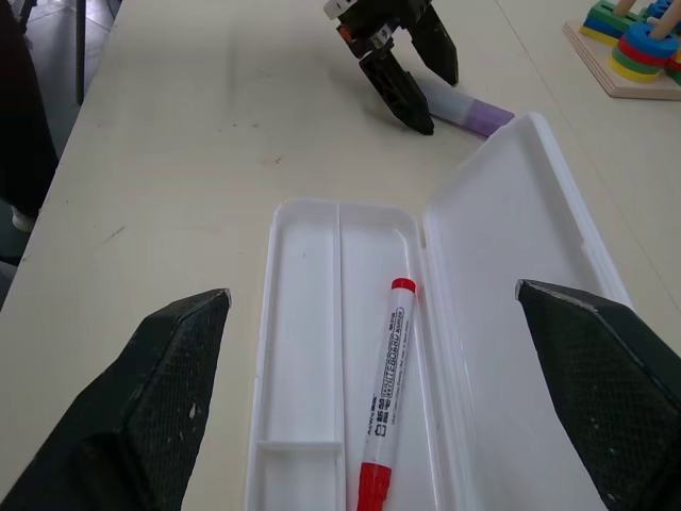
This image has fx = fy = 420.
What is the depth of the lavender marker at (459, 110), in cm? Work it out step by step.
Physical size ≈ 2.6 cm
Edges: (453, 124), (466, 94)
Size in pixels = √((466 − 453)² + (124 − 94)²) = 33 px
Distance from the camera = focal length × physical size / size in pixels = 420 × 2.6 / 33 = 33.1 cm
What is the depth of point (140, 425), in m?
0.06
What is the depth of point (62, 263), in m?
0.22
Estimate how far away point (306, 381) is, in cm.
20.4
